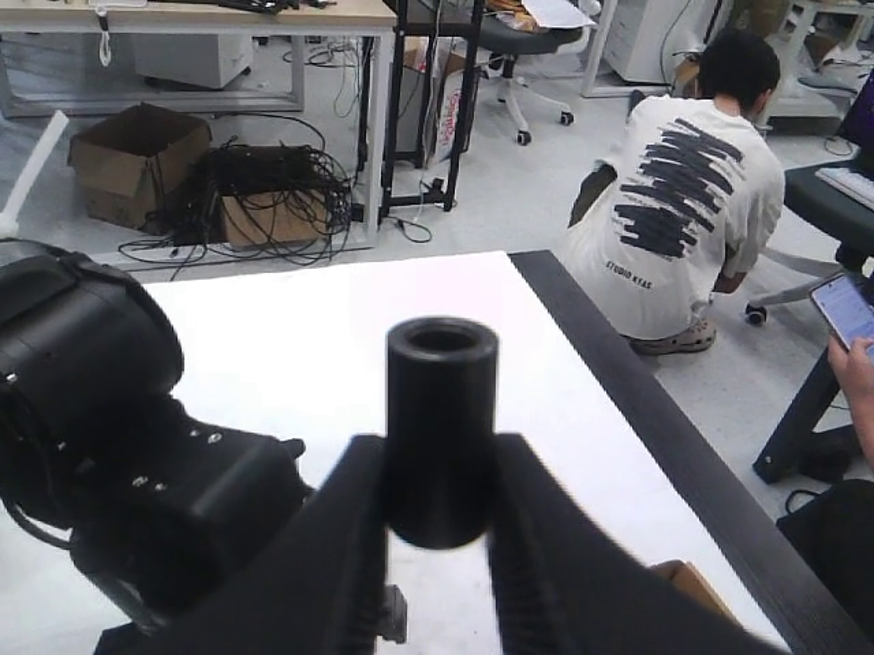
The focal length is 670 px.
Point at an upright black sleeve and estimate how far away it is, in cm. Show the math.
Location: (440, 430)
Opposite edges: (435, 549), (444, 317)
Span in pixels = √((444 − 435)² + (549 − 317)²) = 232 px
Physical span ≈ 3.8 cm
Depth = focal length × physical span ÷ span in pixels = 670 × 3.8 ÷ 232 = 11.0 cm
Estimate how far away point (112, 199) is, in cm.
206.5
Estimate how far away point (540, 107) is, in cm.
328.6
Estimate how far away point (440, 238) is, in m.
2.27
